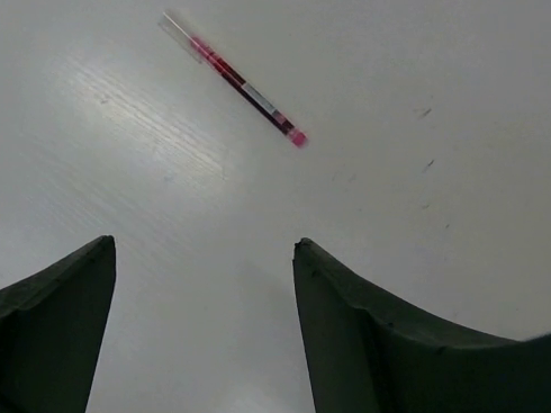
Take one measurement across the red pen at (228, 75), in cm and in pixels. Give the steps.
Real size: about 14.4 cm
Opposite edges: (163, 15), (302, 145)
Apparent size = sqrt((302 - 163)^2 + (145 - 15)^2) = 190 px
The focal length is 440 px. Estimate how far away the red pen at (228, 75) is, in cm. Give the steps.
Distance from the camera = focal length * real size / apparent size = 440 * 14.4 / 190 = 33.3 cm
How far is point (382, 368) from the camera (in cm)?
6.7
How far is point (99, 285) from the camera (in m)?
0.131
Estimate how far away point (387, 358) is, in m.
0.065
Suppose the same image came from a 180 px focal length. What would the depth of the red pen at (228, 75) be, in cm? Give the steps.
Distance from the camera = focal length * real size / apparent size = 180 * 14.4 / 190 = 13.6 cm
